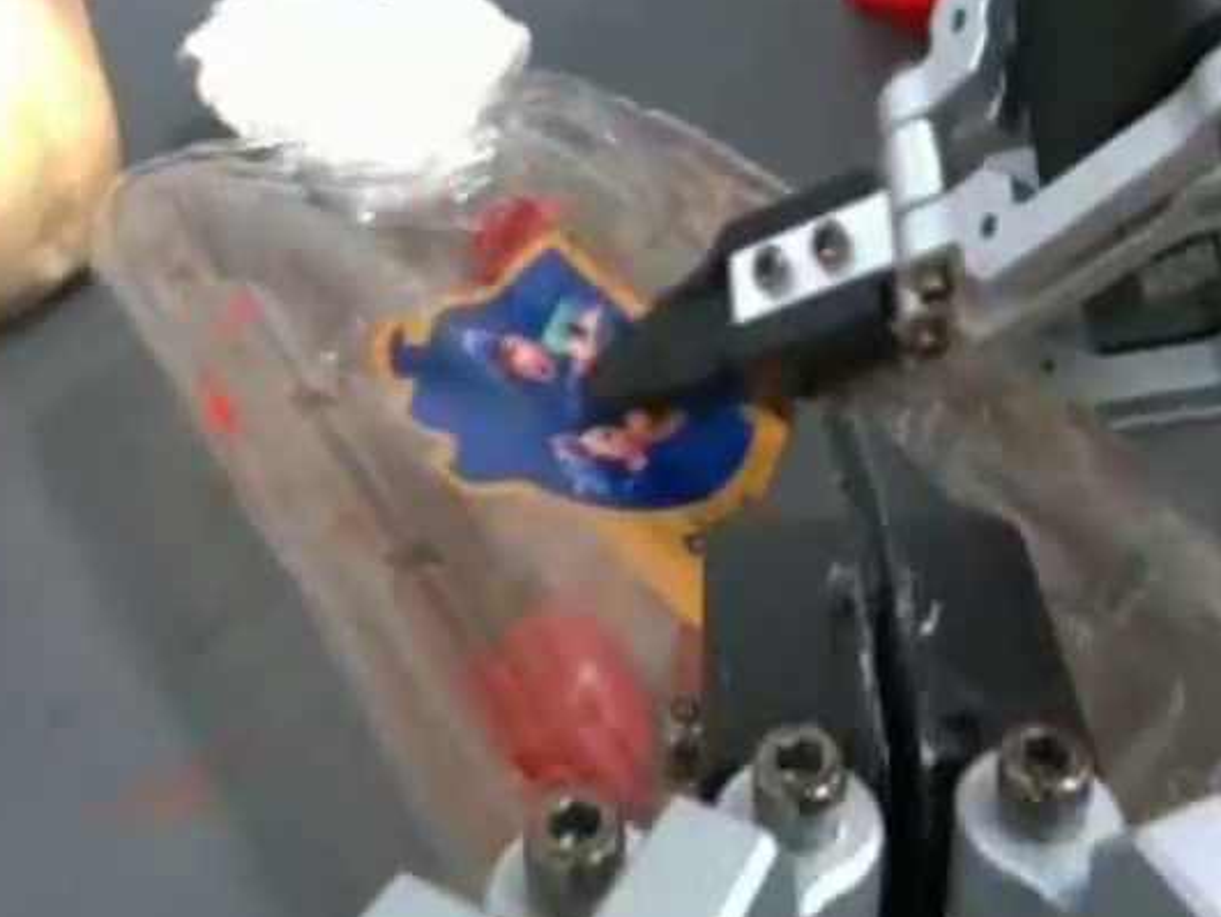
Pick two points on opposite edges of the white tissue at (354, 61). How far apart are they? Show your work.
Actual size ≈ 8.0 cm
Edges: (195, 72), (529, 50)
Size in pixels = √((529 − 195)² + (72 − 50)²) = 335 px
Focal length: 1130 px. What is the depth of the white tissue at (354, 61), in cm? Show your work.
Depth = focal length × actual size ÷ size in pixels = 1130 × 8.0 ÷ 335 = 27.0 cm
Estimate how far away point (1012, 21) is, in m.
0.145
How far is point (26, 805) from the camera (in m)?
0.159
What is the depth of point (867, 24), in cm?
40.0
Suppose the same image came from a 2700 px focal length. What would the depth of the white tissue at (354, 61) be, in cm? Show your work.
Depth = focal length × actual size ÷ size in pixels = 2700 × 8.0 ÷ 335 = 64.5 cm
